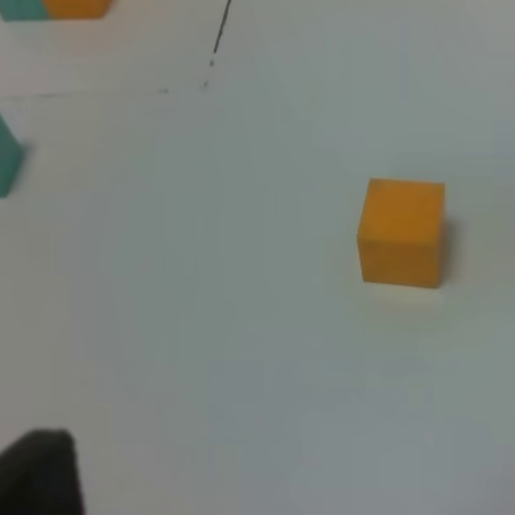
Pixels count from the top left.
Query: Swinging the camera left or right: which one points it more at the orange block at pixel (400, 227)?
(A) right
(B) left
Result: A
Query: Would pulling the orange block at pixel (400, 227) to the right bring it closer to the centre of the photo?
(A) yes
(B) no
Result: B
